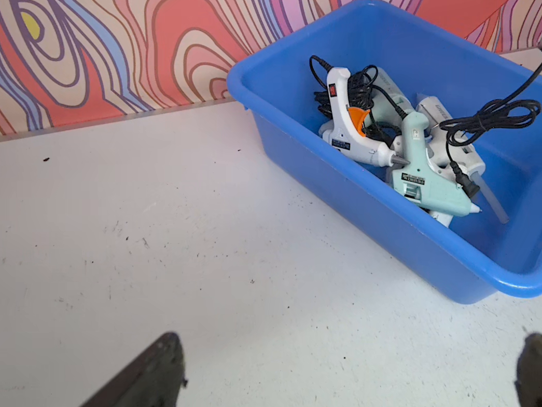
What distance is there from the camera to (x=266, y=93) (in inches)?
18.04

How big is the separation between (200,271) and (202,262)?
10mm

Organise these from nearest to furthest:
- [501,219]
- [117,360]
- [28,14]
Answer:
[117,360], [501,219], [28,14]

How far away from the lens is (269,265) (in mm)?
417

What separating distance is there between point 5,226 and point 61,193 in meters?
0.059

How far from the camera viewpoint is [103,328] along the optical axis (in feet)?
1.321

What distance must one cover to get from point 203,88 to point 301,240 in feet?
1.017

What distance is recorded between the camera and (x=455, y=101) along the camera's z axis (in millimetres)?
487

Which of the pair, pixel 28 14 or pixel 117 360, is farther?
pixel 28 14

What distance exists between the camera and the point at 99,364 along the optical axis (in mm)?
384

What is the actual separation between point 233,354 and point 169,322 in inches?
2.88

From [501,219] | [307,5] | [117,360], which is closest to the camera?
[117,360]

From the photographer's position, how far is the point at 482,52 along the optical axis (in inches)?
16.66

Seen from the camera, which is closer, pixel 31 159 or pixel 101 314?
pixel 101 314

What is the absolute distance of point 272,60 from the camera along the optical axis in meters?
0.444

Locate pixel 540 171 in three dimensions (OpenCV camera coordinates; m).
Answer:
(0.387, -0.040, 0.430)

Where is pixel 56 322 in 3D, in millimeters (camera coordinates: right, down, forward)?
(-199, 103, 412)

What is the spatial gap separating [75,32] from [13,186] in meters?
0.196

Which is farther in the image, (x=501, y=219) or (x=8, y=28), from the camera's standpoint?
(x=8, y=28)

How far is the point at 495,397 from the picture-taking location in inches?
12.54

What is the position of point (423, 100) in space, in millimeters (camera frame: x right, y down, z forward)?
(238, -150, 496)

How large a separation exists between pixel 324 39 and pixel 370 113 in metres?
0.123

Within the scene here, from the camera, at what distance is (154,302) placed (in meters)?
0.410
